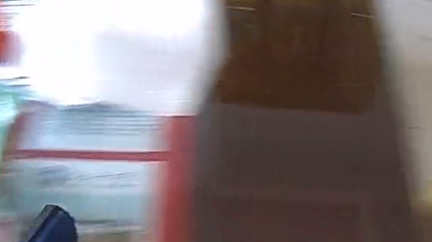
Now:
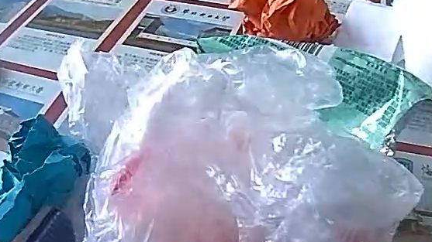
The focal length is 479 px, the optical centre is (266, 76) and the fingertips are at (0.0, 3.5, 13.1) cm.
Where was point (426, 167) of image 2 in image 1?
[81, 172]
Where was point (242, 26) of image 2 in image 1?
out of view
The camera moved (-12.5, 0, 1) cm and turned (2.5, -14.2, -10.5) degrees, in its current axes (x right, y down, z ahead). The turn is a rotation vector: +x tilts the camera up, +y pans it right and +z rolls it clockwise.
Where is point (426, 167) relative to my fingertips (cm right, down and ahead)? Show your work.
In image 1: (81, 172)
Lens distortion: too large to triangulate
Depth by eye ≈ 23.4 cm
Right of the camera ≈ 8.3 cm
Down from the camera ≈ 4.7 cm
Offset = (right, down, depth) − fingertips = (8.3, 4.7, 23.4) − (0.0, 3.5, 13.1) = (8.3, 1.2, 10.3) cm
Would the fingertips close on that exact spot? no
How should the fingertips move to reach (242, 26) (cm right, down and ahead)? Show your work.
In image 1: out of view, so can't triangulate
Depth by eye ≈ 30.6 cm
Right of the camera = (x − centre x) × depth / focal length = (242 − 266) × 30.6 / 479 = -1.5 cm
Down from the camera = (y − centre y) × depth / focal length = (26 − 76) × 30.6 / 479 = -3.2 cm
Offset = (right, down, depth) − fingertips = (-1.5, -3.2, 30.6) − (0.0, 3.5, 13.1) = (-1.5, -6.7, 17.5) cm
Would the fingertips close on that exact spot? no
